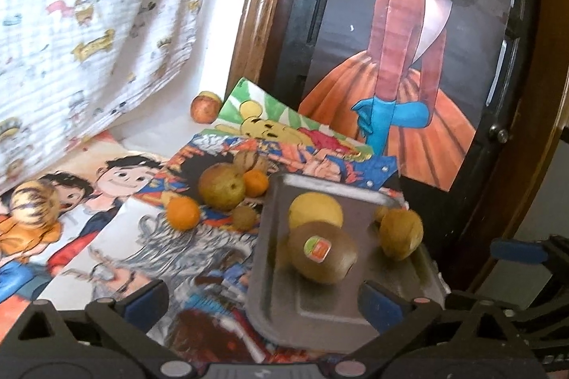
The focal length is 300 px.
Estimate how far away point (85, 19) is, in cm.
23.3
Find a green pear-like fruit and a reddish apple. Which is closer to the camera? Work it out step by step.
Green pear-like fruit: at (222, 187), depth ≈ 30.8 cm
Reddish apple: at (204, 106), depth ≈ 58.5 cm
Comparison: 30.8 < 58.5
Closer to the camera: green pear-like fruit
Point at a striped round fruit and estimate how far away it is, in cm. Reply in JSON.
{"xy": [35, 203], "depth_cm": 20.6}
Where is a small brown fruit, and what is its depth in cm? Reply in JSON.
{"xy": [244, 217], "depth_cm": 30.9}
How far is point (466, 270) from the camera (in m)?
0.852
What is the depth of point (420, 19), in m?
0.665
